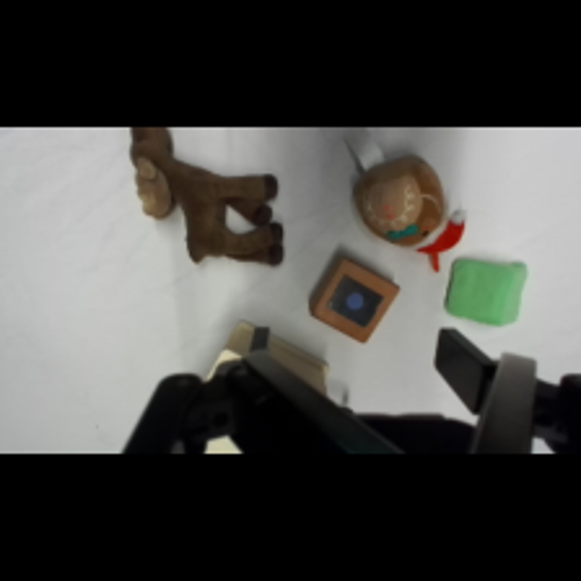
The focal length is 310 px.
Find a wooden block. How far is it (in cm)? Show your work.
Location: (351, 299)
Opposite edges: (322, 283), (381, 315)
Span in the image = √((381 - 322)² + (315 - 283)²) = 67 px
Actual span ≈ 9.1 cm
Distance = focal length · actual span / span in the image = 310 · 9.1 / 67 = 42.1 cm
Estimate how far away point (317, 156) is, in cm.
41.1
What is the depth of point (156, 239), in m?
0.440
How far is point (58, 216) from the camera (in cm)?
43.6
